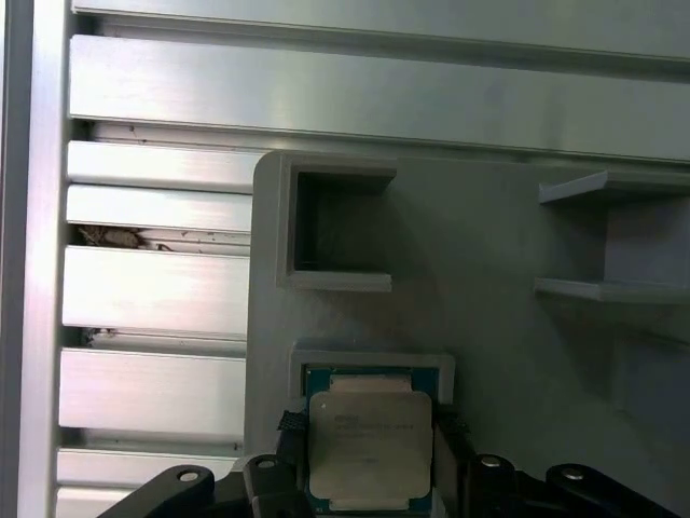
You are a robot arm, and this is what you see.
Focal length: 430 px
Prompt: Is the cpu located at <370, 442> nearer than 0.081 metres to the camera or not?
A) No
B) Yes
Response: A

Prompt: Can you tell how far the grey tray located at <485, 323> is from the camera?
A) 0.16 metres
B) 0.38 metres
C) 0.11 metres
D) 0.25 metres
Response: A

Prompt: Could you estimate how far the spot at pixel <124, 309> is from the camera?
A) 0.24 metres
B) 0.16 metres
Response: B

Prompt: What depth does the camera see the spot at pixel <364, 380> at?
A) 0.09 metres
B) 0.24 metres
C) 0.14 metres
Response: C

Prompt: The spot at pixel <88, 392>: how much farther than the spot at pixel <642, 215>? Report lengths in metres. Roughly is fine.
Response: 0.02 metres

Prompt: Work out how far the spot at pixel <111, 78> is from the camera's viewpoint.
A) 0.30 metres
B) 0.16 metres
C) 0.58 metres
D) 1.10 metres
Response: B

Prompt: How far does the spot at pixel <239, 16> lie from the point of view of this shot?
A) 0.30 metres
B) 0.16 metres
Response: B

